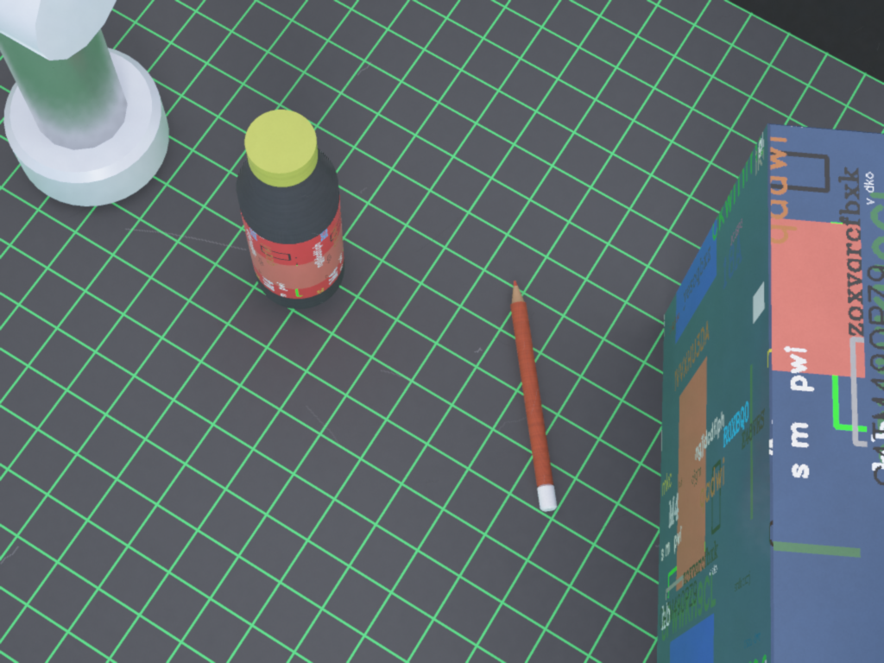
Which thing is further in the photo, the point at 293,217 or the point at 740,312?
the point at 293,217

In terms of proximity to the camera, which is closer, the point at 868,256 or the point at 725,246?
the point at 868,256

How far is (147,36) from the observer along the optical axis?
2.472ft

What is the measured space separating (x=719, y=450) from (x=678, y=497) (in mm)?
81

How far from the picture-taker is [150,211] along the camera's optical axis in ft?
2.357

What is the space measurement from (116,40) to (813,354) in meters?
0.440

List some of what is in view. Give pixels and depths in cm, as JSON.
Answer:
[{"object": "pen", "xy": [533, 402], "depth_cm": 68.2}]

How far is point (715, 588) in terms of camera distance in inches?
21.22

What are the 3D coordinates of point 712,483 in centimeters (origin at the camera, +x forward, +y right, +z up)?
(56.0, 11.0, -6.1)

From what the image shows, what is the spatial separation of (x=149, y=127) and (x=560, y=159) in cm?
21.5

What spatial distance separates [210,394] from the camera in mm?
686

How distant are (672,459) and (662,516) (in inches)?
1.27

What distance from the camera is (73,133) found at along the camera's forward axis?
2.213ft

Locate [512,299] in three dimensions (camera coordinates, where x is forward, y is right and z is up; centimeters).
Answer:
(70.4, 3.6, 1.6)

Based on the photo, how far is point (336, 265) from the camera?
0.679 meters

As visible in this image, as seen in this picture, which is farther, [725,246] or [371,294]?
[371,294]

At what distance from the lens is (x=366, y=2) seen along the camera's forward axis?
766mm

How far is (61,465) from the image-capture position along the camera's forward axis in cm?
67.1
